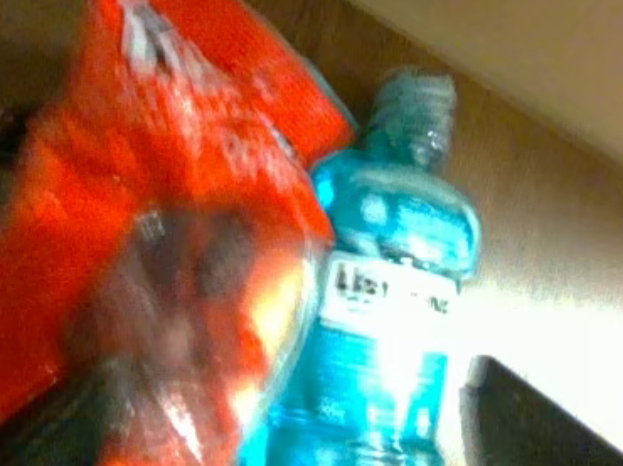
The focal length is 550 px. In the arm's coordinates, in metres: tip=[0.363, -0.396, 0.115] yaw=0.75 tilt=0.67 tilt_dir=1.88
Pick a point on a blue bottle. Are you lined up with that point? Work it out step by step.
Blue bottle: at (347, 429)
Spot straight below the gripper: (185, 322)
Offset right in the picture: about 0.053 m
Offset up in the picture: about -0.036 m
Picture right, in the arm's axes = (cos(yaw), sin(yaw)) = (cos(0.75), sin(0.75)) = (0.732, 0.682)
Picture up, in the arm's axes = (-sin(yaw), cos(yaw)) = (-0.682, 0.732)
Move = offset right * picture right + offset up * picture up = 0.053 * (0.732, 0.682) + (-0.036) * (-0.682, 0.732) = (0.063, 0.010) m
New position = tip + move = (0.363, -0.396) + (0.063, 0.010) = (0.426, -0.386) m
Length of the move = sqrt(0.063^2 + 0.010^2) = 0.064 m
Lined up (within 0.02 m)? 0.064 >= 0.02, so no
